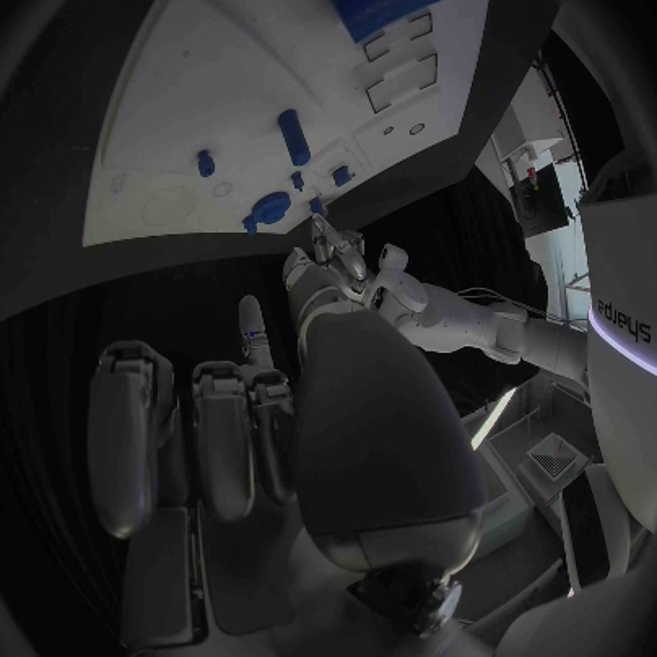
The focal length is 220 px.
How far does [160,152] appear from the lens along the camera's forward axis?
0.360 ft

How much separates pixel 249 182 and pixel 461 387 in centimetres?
137.9

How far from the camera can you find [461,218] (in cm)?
115.9

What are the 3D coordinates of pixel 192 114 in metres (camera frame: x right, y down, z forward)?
(-0.087, -0.117, 0.101)

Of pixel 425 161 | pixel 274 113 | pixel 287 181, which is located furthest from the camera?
pixel 425 161

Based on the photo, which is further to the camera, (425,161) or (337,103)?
(425,161)

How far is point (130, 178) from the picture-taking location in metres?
0.119

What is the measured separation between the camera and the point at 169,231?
0.231 m

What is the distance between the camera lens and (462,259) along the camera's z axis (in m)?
1.162

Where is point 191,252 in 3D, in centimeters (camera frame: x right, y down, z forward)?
(-23.9, -11.0, 32.7)

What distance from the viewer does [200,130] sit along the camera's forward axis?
0.388 feet

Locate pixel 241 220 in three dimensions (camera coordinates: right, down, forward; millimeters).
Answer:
(-139, -143, 322)

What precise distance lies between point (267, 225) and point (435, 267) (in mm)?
1036

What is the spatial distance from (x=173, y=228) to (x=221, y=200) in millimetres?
73

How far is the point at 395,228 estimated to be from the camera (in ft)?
3.654

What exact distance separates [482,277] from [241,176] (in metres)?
1.444

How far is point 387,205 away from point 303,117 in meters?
0.542

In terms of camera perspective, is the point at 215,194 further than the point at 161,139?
Yes

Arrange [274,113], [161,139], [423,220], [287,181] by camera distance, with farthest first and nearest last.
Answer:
[423,220] → [287,181] → [274,113] → [161,139]

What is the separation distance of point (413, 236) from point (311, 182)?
974 mm

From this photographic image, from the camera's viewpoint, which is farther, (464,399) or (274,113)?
(464,399)

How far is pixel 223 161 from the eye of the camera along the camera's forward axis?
16.3cm

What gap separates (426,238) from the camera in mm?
1131
